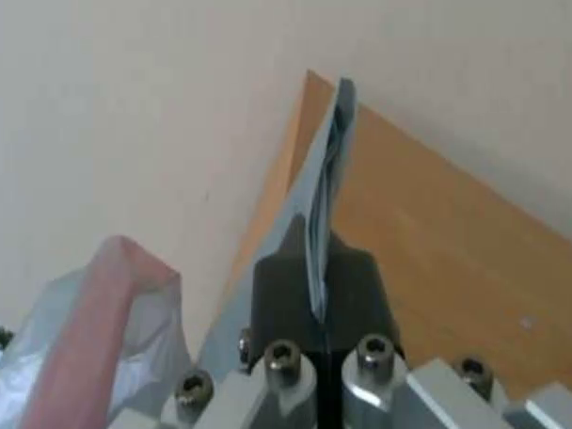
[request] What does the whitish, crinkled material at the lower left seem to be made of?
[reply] It seems to be made of thin, see-through plastic.
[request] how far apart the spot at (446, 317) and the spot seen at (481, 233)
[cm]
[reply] 13.4 centimeters
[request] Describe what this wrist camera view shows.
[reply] The black fingers of a gripper, with metal bolts near the bottom of the view, are pinching a thin grey-blue sheet that looks like cloth. Behind it are a plain pale surface and a flat orange-brown panel. At the lower left there is a pink strip next to some whitish, see-through material.
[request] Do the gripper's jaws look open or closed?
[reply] Closed, or nearly closed
